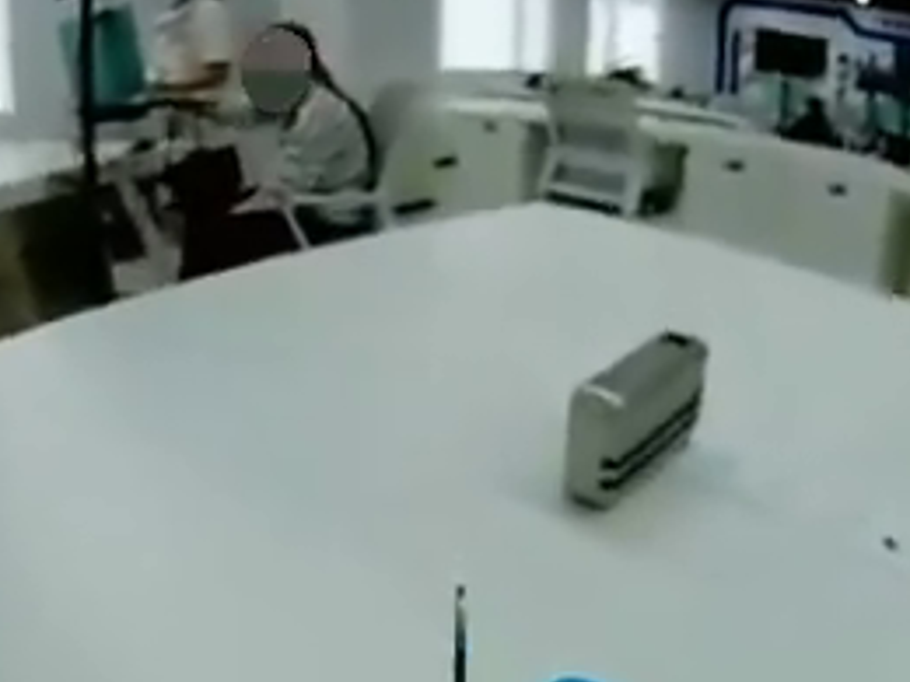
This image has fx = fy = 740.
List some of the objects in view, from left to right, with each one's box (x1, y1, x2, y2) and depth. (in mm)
white cabinet: [430, 112, 536, 213], 3243 mm
office chair: [539, 84, 651, 217], 2805 mm
gray metal box: [564, 332, 707, 507], 373 mm
white cabinet: [676, 133, 788, 259], 2441 mm
computer monitor: [752, 28, 830, 80], 4494 mm
white cabinet: [780, 150, 896, 290], 2211 mm

